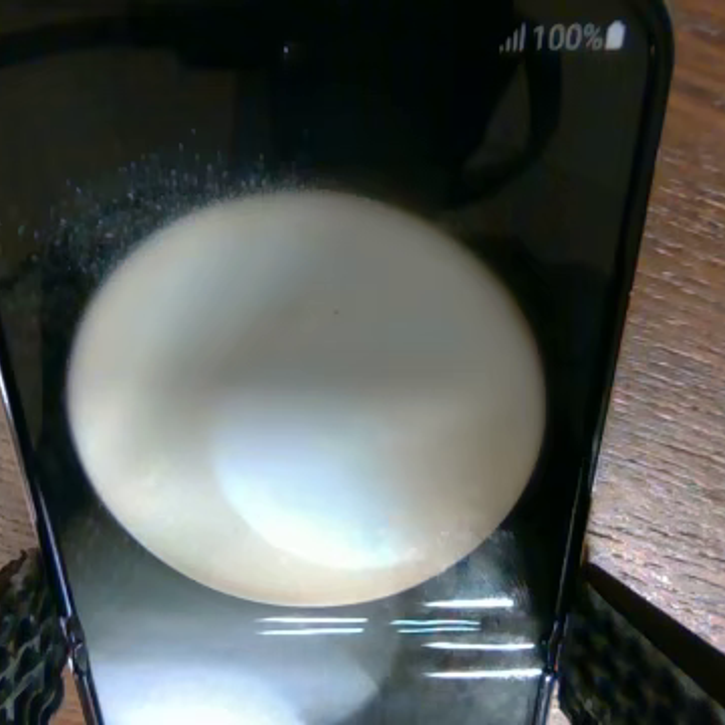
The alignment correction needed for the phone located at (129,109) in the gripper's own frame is 2.0 centimeters left and 6.6 centimeters up.
